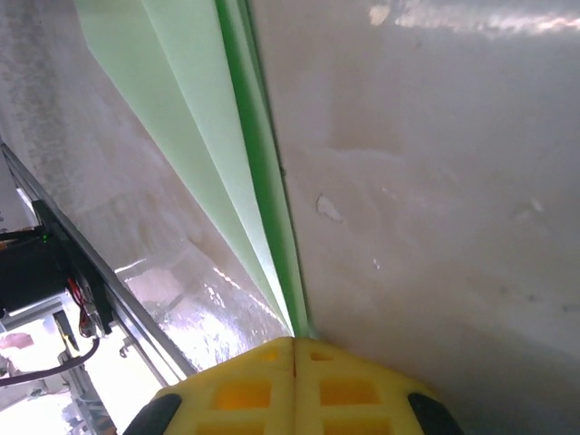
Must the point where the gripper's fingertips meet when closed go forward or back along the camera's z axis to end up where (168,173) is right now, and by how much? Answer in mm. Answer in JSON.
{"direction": "forward", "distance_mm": 32}

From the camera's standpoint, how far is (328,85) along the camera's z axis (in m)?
0.063

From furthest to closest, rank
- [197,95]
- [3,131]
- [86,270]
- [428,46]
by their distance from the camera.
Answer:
[3,131]
[86,270]
[197,95]
[428,46]

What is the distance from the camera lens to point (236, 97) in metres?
0.081

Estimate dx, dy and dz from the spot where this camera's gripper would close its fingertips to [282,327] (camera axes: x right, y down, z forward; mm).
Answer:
(-3, -5, 9)

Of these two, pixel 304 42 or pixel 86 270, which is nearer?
pixel 304 42

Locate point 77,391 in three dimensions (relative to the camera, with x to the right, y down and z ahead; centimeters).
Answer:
(-66.6, 53.1, 110.4)

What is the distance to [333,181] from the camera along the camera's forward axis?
0.229 feet

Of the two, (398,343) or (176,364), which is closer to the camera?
(398,343)

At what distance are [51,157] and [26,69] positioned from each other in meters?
0.068

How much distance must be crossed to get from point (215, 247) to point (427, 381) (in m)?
0.074

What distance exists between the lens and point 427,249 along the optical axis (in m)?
0.059

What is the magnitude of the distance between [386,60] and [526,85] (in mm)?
20

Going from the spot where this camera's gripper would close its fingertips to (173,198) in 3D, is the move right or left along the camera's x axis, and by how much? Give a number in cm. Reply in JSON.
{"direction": "left", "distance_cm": 4.3}

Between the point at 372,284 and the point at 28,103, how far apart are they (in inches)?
12.52

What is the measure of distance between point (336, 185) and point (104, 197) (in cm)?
17.4

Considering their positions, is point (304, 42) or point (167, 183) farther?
point (167, 183)

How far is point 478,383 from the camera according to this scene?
0.061 metres

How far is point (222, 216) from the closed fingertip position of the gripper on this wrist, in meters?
0.044

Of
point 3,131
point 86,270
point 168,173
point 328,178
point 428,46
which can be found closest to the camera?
point 428,46

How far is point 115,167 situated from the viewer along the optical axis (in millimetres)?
166

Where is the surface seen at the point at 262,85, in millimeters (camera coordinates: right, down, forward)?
(-6, -29, 75)

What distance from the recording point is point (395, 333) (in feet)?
0.234

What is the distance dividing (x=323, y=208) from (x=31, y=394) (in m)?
1.408

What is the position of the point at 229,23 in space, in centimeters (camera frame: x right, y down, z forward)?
(-1.3, -4.1, 7.4)

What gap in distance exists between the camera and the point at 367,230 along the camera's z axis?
0.068 m

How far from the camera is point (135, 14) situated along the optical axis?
102 millimetres
